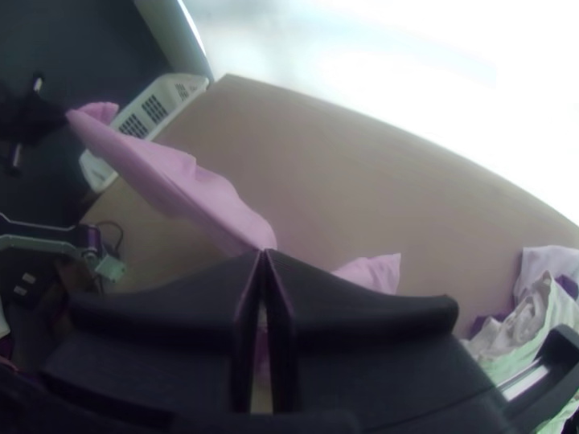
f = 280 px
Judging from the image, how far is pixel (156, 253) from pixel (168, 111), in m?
0.827 metres.
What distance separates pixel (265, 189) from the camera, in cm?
58.9 centimetres.
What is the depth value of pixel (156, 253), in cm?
57.7 centimetres.
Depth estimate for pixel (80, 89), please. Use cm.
99.8 centimetres.
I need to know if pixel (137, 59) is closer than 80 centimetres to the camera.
No.
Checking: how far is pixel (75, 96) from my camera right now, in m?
0.999 metres.
